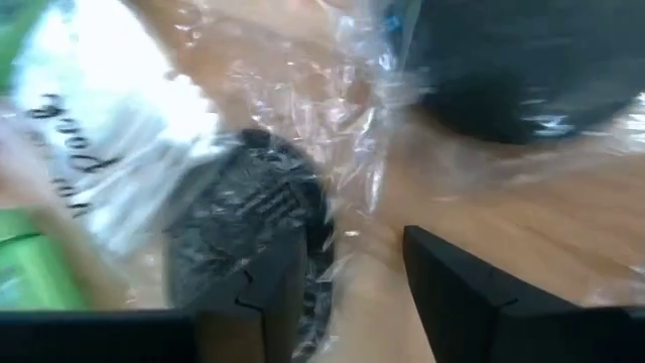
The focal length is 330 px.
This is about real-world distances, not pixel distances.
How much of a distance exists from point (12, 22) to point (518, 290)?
195 mm

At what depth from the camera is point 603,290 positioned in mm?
91

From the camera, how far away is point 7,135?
150 mm

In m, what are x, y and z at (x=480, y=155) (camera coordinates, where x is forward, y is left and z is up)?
(0.098, -0.046, 0.008)

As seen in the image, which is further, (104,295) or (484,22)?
(104,295)

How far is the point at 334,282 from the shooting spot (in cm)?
11.3

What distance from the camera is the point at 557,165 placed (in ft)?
0.30

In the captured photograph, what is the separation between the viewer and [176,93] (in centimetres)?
12.3

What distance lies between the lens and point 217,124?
118mm

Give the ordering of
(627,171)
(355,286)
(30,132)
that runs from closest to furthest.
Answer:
(627,171), (355,286), (30,132)

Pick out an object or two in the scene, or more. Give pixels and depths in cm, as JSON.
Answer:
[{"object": "white packet", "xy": [96, 162], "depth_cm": 12.8}]

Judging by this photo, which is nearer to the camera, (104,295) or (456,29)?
(456,29)

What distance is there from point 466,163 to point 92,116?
0.458 feet

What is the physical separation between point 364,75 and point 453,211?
5.1 cm

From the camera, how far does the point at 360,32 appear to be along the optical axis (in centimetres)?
10.3

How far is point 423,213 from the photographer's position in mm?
105

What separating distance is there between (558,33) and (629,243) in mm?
60

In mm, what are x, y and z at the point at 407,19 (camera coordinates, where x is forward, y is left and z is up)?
(98, -24, 49)
